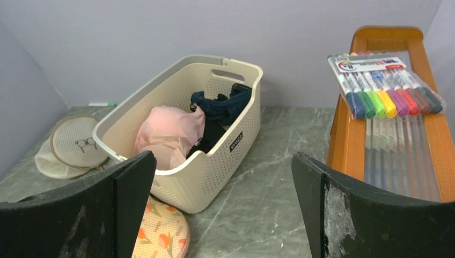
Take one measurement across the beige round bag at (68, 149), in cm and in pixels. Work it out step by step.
Real size ≈ 16.0 cm
Endpoints: (61, 121), (76, 176)
Size in pixels = √((76 - 61)² + (176 - 121)²) = 57 px
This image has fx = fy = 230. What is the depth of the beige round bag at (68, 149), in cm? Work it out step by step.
Depth = focal length · real size / size in pixels = 230 · 16.0 / 57 = 64.6 cm
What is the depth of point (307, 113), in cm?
72.4
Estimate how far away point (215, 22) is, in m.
0.609
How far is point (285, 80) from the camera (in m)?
0.693
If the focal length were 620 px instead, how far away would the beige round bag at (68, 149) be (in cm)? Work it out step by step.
Depth = focal length · real size / size in pixels = 620 · 16.0 / 57 = 174.0 cm
